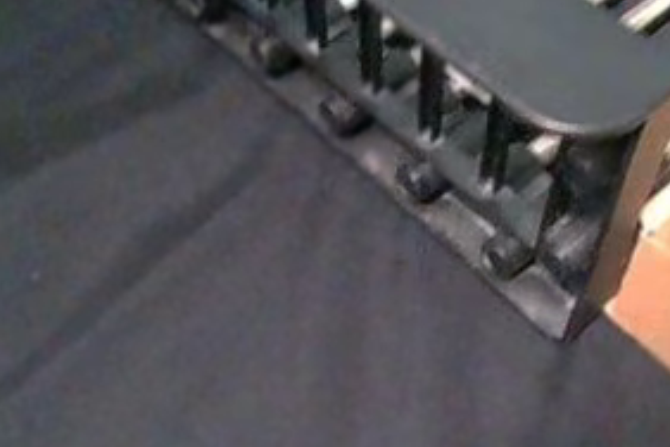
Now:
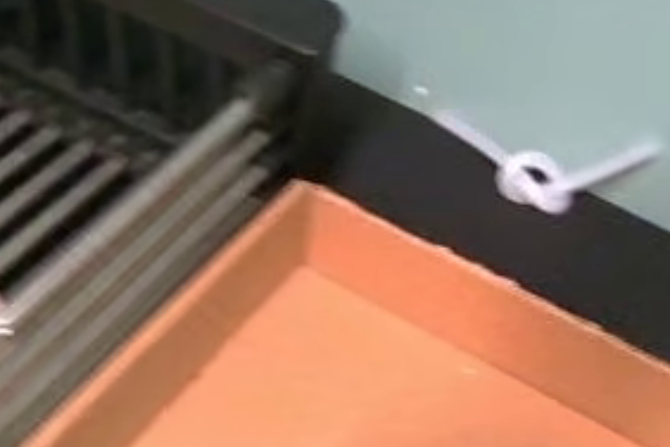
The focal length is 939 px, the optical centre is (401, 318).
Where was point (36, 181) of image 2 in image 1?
out of view
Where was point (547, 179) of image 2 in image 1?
out of view
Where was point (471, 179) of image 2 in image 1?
out of view
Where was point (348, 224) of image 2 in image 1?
out of view
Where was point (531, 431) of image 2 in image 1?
out of view
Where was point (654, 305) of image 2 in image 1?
out of view
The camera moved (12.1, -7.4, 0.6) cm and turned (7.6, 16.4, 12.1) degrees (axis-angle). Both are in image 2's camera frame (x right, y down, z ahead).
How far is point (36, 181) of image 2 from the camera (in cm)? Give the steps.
Same point in image 1: out of view, so can't triangulate
Depth by eye ≈ 35.3 cm
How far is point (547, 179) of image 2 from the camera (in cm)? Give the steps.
Same point in image 1: out of view, so can't triangulate
Depth by eye ≈ 39.9 cm
